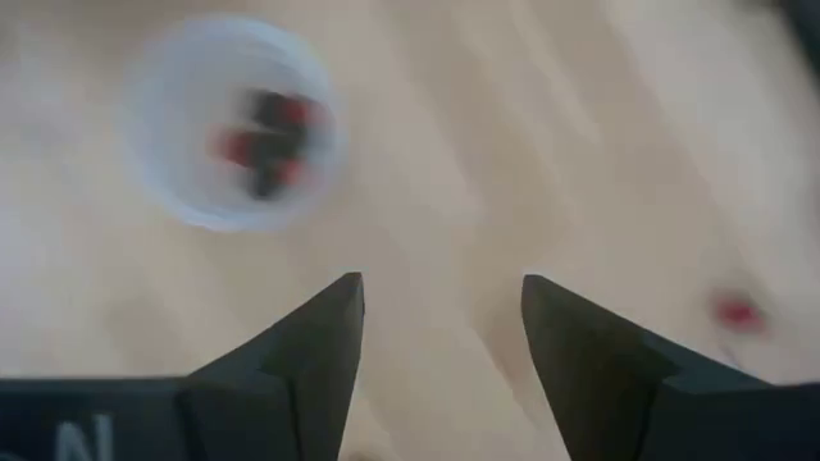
distance left right from fingers to the small round translucent-white plastic cup? Roughly is fine. Reply in plain English. -> Relative to the jaws, the side-to-side position of the small round translucent-white plastic cup is 11 cm to the left.
In the wrist camera, up or down from the end effector centerline, how far is the small round translucent-white plastic cup? Roughly is fine. Reply in plain English. -> From the hand camera's perspective, the small round translucent-white plastic cup is offset from the gripper centerline by 7 cm up.
After a 20 cm push forward along its pointing axis, is the end effector still shy of the small round translucent-white plastic cup? -> no
